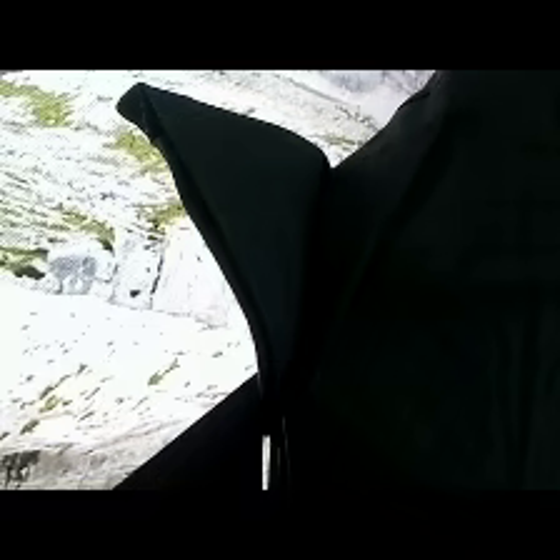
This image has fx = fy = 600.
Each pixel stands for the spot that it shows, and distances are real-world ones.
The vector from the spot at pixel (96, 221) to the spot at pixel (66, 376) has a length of 8 centimetres.
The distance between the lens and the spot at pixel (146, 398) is 32 centimetres.
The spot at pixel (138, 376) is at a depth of 31 centimetres.
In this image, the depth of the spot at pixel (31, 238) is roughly 29 centimetres.
